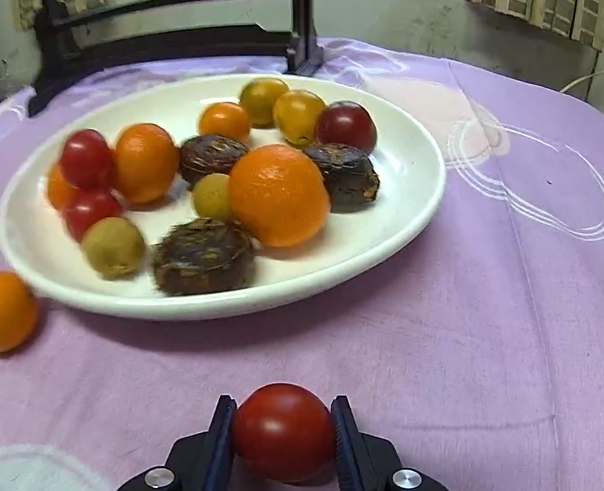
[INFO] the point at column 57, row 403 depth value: 11.9 centimetres.
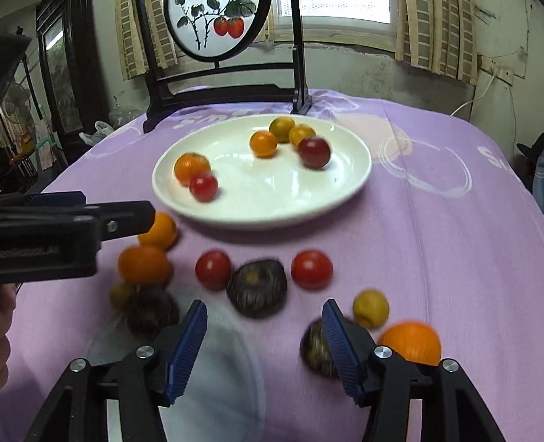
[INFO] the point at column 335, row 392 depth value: 12.0 centimetres.
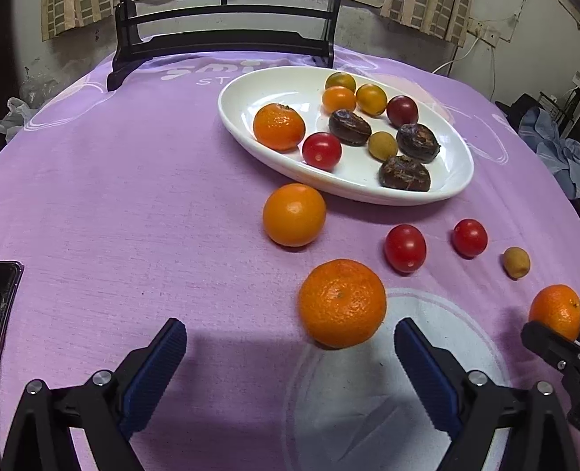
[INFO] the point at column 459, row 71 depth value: 87.4 centimetres.
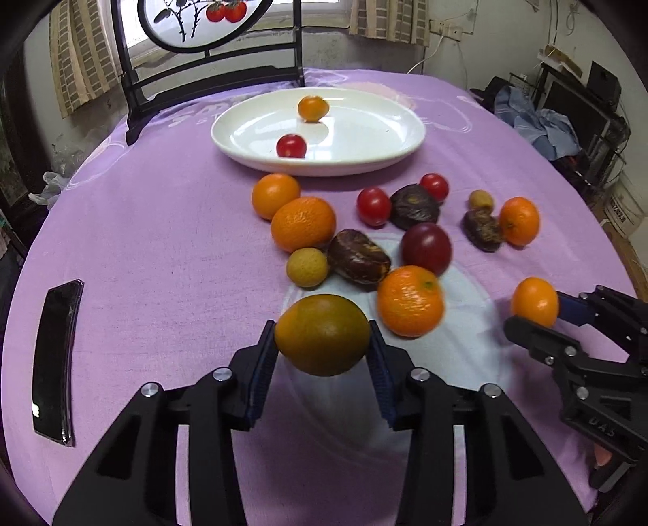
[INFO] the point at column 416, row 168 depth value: 24.8 centimetres.
